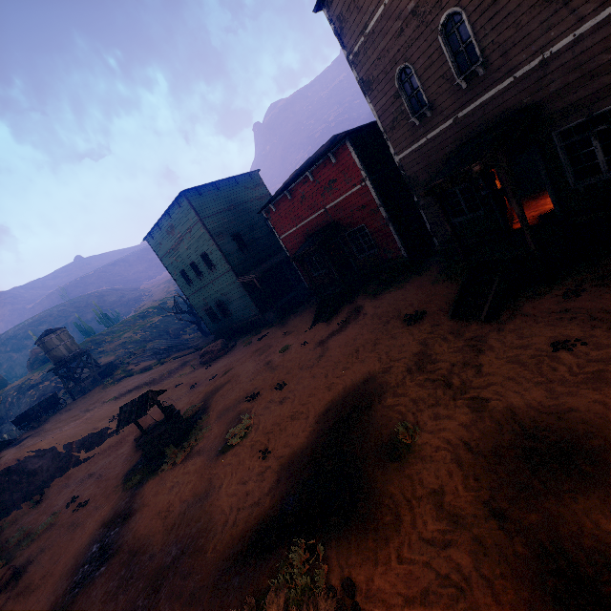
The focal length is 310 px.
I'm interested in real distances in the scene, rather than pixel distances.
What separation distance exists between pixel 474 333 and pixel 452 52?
7902mm

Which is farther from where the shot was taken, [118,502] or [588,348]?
[118,502]

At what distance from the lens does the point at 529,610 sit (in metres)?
3.20

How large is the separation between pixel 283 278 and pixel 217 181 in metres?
8.89

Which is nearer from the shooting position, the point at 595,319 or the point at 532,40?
the point at 595,319

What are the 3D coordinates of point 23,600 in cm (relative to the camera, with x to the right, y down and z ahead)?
(-772, 806, 836)

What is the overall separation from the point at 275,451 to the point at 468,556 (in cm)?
514

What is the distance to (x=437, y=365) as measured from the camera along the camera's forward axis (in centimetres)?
761

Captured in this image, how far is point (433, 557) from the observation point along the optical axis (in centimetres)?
404

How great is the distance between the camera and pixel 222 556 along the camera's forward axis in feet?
19.4

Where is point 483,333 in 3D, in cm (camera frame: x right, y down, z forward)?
(451, 71, 773)

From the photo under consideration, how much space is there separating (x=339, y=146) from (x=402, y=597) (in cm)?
1491

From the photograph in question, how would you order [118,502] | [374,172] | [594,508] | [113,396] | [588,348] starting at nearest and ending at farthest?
[594,508], [588,348], [118,502], [374,172], [113,396]

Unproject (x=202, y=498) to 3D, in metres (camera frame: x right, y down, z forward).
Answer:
(-2.65, 5.00, 7.89)

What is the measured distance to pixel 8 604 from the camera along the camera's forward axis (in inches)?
337

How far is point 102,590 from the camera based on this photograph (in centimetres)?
702

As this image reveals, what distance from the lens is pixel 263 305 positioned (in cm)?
2348

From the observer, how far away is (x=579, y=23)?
20.8 ft

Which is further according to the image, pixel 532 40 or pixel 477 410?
pixel 532 40

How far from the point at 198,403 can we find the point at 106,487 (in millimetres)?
4748

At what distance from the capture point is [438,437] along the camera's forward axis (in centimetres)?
567

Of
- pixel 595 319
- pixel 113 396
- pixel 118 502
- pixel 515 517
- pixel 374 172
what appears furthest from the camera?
pixel 113 396

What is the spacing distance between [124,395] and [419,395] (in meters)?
23.4
